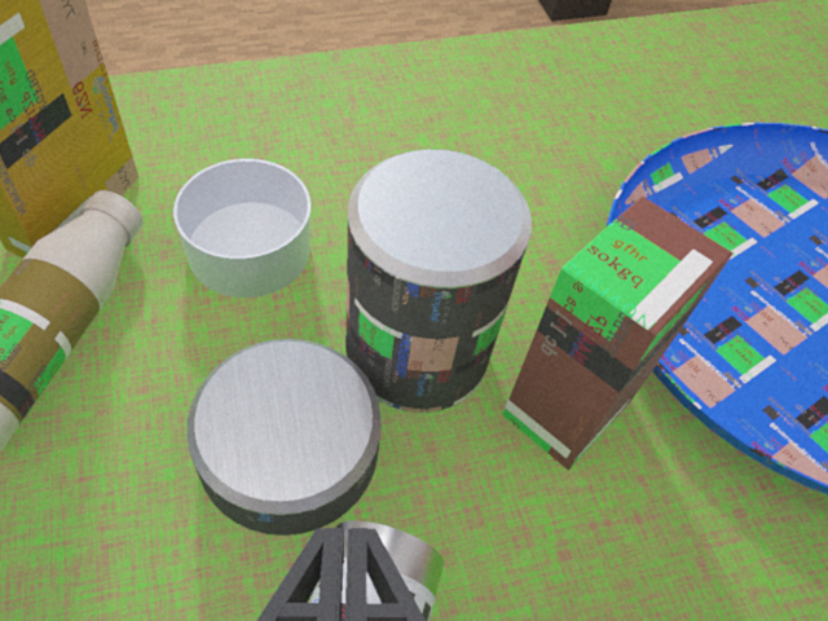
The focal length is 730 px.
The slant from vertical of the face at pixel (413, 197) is 90°.
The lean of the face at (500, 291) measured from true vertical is 1°.
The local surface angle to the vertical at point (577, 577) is 90°.
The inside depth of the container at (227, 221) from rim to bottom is 1.3 inches.
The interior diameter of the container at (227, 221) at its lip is 2.7 inches.
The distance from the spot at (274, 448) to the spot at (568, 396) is 5.0 inches.
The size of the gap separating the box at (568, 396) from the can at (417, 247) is 0.7 inches.
